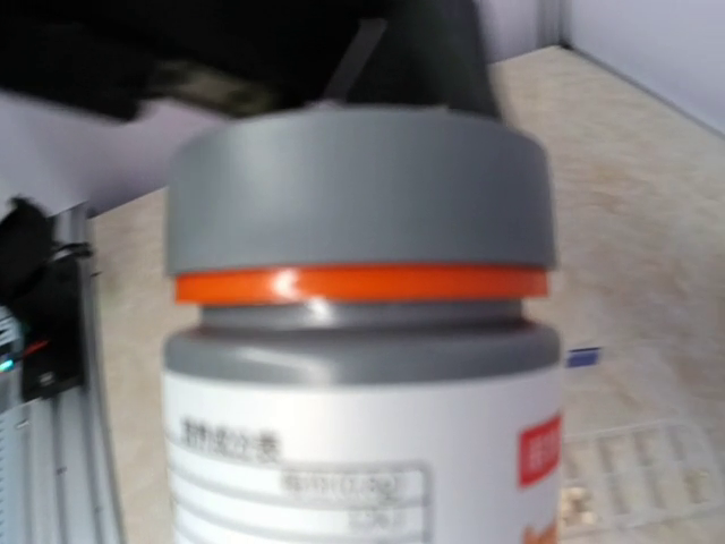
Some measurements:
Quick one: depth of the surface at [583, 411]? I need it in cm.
It's 39.7 centimeters away.
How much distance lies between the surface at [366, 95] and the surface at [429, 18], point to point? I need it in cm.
2.7 centimeters
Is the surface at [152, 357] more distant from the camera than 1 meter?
No.
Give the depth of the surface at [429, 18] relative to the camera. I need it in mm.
It's roughly 125 millimeters from the lens.
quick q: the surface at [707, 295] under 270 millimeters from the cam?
No.
